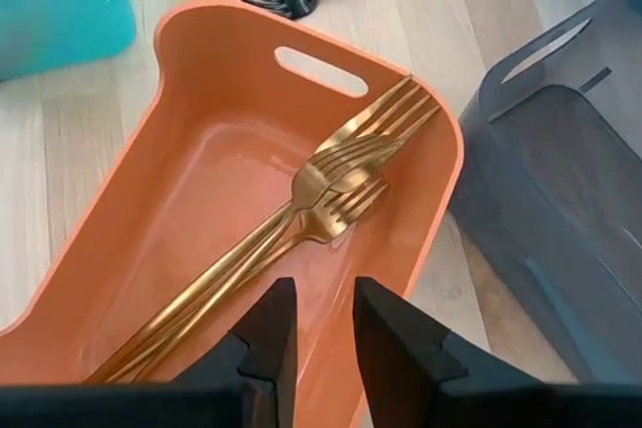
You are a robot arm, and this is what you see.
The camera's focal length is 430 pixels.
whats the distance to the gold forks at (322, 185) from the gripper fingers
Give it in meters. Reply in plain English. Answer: Right now, the gold forks at (322, 185) is 0.091 meters from the gripper tips.
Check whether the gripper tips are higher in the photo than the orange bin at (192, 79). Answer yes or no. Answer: No.
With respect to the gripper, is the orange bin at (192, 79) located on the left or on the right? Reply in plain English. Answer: Aligning the TCP with the orange bin at (192, 79) requires a shift to the left.
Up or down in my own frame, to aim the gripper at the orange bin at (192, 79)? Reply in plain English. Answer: In the gripper's frame, pointing straight at the orange bin at (192, 79) requires the gripper to move up.
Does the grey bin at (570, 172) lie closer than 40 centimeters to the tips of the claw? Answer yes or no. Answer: yes
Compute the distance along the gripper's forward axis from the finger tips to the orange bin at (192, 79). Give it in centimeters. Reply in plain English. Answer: In the gripper's forward direction, the gap from the tips to the orange bin at (192, 79) measures 13.7 centimeters.
